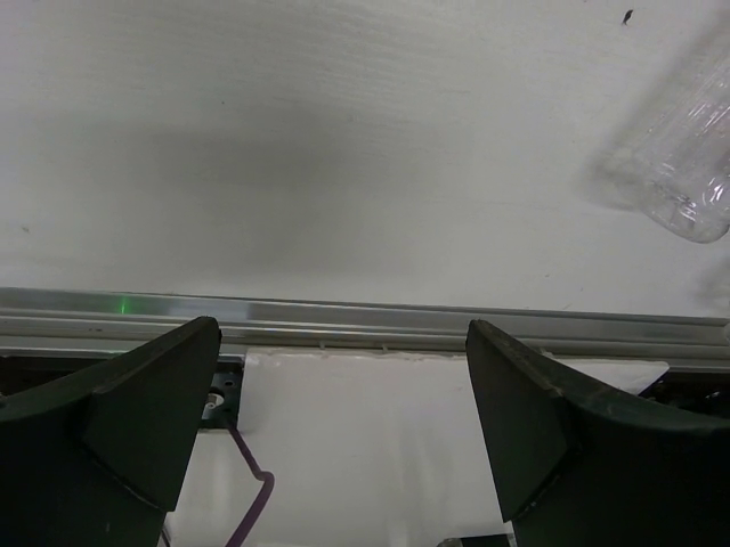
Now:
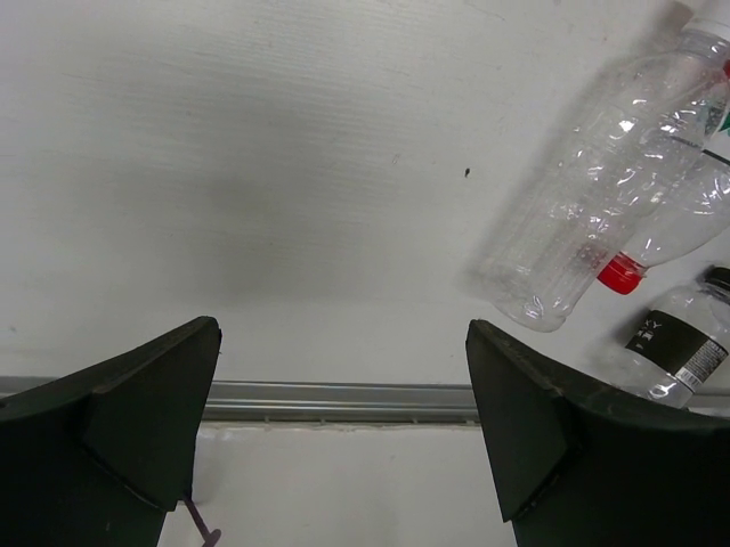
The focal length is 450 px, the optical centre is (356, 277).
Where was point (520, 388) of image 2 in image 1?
on the gripper
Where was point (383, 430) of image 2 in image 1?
[453, 360]
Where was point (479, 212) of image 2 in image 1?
[627, 81]
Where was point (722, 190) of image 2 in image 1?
out of view
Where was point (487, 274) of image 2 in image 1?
[615, 171]
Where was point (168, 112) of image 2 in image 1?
out of view
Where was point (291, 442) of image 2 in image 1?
[349, 372]
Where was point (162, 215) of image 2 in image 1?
[209, 72]
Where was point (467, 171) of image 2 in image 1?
[627, 15]
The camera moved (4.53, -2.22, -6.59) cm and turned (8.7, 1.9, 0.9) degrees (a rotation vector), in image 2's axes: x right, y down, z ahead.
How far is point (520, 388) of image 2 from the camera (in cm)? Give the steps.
Same point in image 1: it moves with the camera, so can't triangulate
Estimated depth: about 9.9 cm
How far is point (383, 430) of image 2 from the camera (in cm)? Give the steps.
Same point in image 1: (453, 360)
Lens distortion: small
Without the rotation = (453, 360) rotated by (-8.7, -1.9, -0.9) degrees = (443, 431)
Parallax in x = 443 - 383 = 60 px
Pixels from centre = 443 - 356 = 87 px
Depth = (focal length * move right - pixels from centre * move ahead) / parallax = (450 * 4.53 - 87 * (-6.59)) / 60 = (2038.5 - (-573.33)) / 60 = 2611.83 / 60 = 43.5 cm
